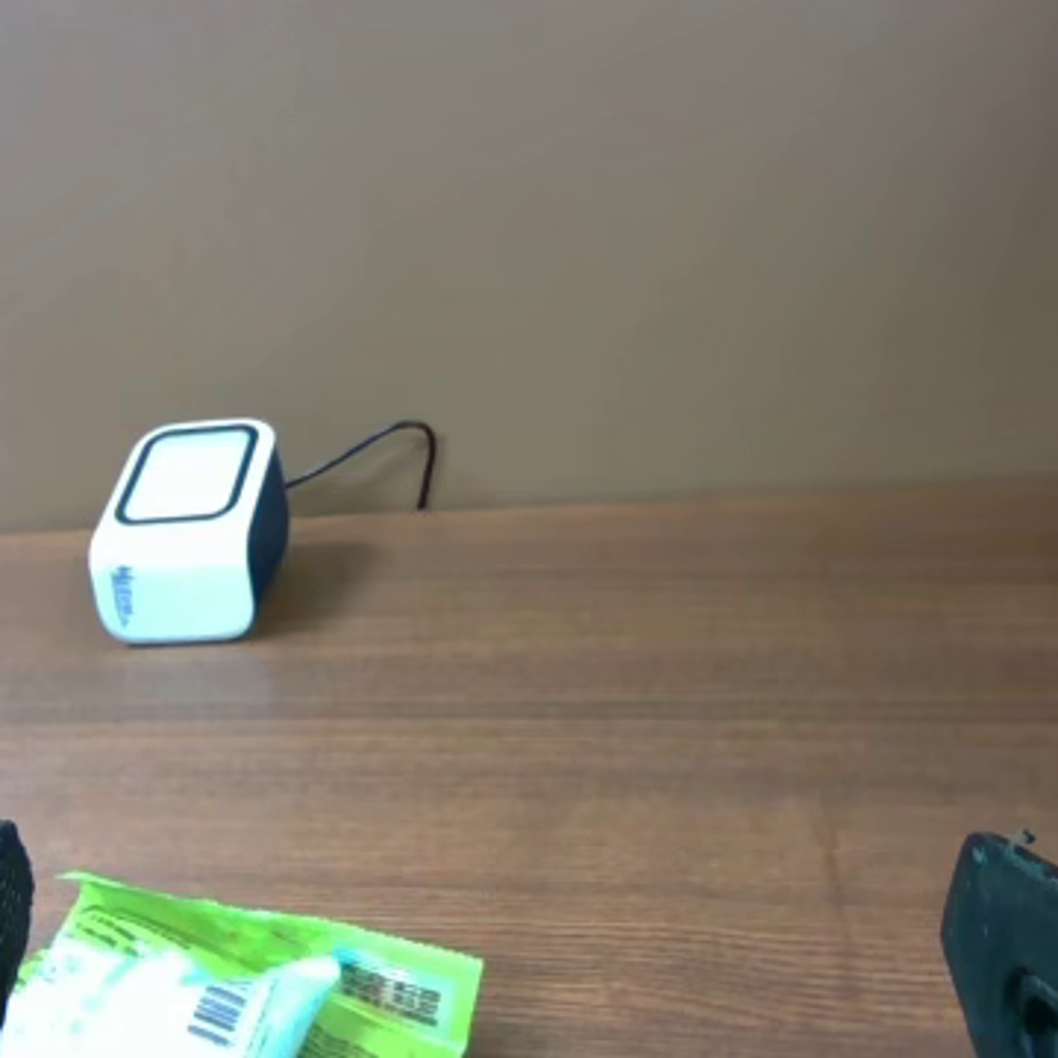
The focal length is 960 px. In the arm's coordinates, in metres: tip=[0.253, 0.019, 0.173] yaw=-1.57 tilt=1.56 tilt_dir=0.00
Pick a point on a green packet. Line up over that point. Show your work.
Green packet: pixel (395, 1015)
Spot straight below the gripper: below the picture
Offset right in the picture ≈ -0.043 m
Offset up in the picture ≈ 0.110 m
Picture right, in the arm's axes = (cos(yaw), sin(yaw)) = (cos(-1.57), sin(-1.57)) = (0.001, -1.000)
Picture up, in the arm's axes = (-sin(yaw), cos(yaw)) = (1.000, 0.001)
Move = offset right · picture right + offset up · picture up = -0.043 · (0.001, -1.000) + 0.110 · (1.000, 0.001) = (0.110, 0.043) m
Goal = tip + move = (0.253, 0.019) + (0.110, 0.043) = (0.363, 0.062) m
Distance to move = √(0.110² + 0.043²) = 0.118 m
Lined up to begin with (within 0.02 m)? 0.118 ≥ 0.02, so no
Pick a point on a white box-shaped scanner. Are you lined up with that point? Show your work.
White box-shaped scanner: pixel (192, 527)
Spot straight below the gripper: below the picture
Offset right in the picture ≈ -0.173 m
Offset up in the picture ≈ 0.381 m
Picture right, in the arm's axes = (cos(yaw), sin(yaw)) = (cos(-1.57), sin(-1.57)) = (0.001, -1.000)
Picture up, in the arm's axes = (-sin(yaw), cos(yaw)) = (1.000, 0.001)
Move = offset right · picture right + offset up · picture up = -0.173 · (0.001, -1.000) + 0.381 · (1.000, 0.001) = (0.381, 0.173) m
Goal = tip + move = (0.253, 0.019) + (0.381, 0.173) = (0.634, 0.192) m
Distance to move = √(0.381² + 0.173²) = 0.418 m
Lined up (within 0.02 m)? 0.418 ≥ 0.02, so no
